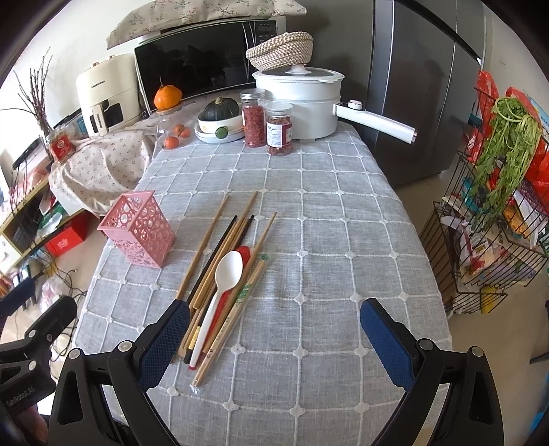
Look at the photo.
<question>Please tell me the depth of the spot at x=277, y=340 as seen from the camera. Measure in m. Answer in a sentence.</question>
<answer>The spot at x=277, y=340 sits about 0.227 m away.</answer>
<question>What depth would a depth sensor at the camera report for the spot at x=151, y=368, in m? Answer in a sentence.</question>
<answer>It's roughly 0.060 m from the lens.</answer>
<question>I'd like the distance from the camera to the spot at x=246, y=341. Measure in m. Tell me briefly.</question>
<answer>0.227 m, roughly.</answer>
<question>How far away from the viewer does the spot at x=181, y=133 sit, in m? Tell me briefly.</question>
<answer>0.540 m or so.</answer>
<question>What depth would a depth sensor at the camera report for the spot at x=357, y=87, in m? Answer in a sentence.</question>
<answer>The camera is 0.493 m from the spot at x=357, y=87.</answer>
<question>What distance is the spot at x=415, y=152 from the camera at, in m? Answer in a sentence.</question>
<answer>I'd say 0.669 m.</answer>
